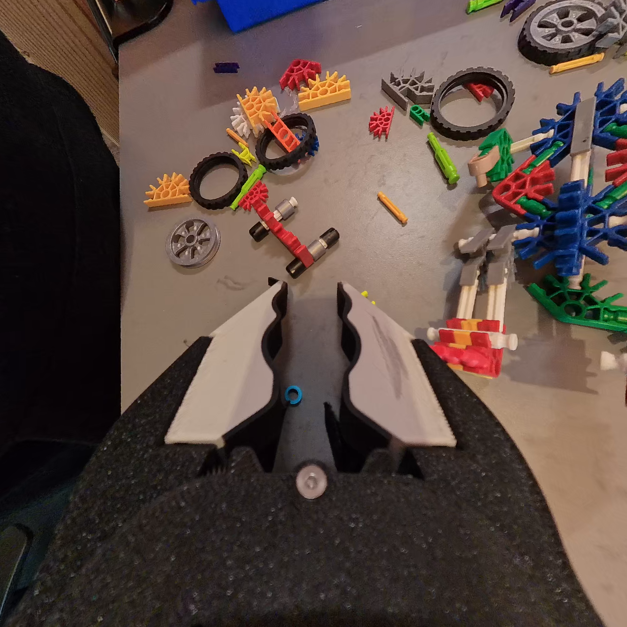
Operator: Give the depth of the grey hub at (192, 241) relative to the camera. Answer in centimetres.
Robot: I'd say 18.7 centimetres.
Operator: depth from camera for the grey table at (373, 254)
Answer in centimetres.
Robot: Estimated at 15.8 centimetres.
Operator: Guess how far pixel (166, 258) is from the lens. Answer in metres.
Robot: Somewhere near 0.190 metres.
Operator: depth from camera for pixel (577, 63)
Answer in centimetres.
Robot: Pixel (577, 63) sits about 15.5 centimetres away.
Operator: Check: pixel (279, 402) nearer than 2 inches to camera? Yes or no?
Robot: no
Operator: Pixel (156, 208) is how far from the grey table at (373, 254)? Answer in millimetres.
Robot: About 170 millimetres apart.
